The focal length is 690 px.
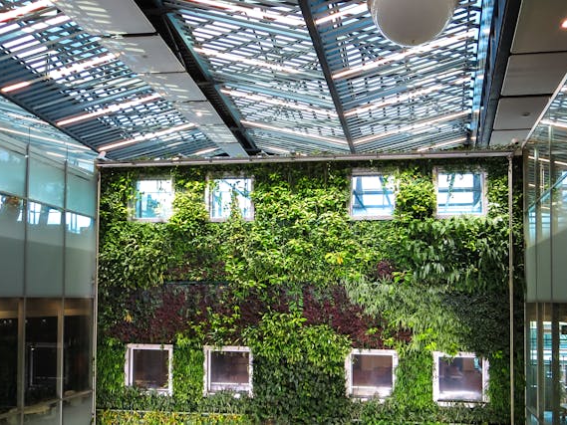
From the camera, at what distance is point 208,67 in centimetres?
998

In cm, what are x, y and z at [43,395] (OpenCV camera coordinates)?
(-344, 263, 989)

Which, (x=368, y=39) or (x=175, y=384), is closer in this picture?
(x=368, y=39)

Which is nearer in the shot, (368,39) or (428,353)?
(368,39)

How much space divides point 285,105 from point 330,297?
350 cm

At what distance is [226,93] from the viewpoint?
1133 centimetres

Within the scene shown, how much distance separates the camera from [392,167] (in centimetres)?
1108

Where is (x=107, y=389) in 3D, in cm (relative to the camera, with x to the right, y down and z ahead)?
(-295, 296, 1155)

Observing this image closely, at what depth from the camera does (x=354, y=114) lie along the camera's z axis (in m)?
12.5

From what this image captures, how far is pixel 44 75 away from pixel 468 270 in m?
6.81

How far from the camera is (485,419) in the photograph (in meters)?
10.5

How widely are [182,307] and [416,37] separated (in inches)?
299

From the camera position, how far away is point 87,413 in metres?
11.3

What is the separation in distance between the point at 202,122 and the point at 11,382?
19.2 feet

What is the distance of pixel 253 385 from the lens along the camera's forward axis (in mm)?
11083

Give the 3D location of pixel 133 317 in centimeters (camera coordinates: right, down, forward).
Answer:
(-251, 174, 1152)

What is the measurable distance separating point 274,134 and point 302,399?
6.20 metres

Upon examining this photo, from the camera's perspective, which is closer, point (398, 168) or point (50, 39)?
point (50, 39)

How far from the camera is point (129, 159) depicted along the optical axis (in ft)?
38.5

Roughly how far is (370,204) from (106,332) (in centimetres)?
489

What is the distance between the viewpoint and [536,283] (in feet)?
29.6
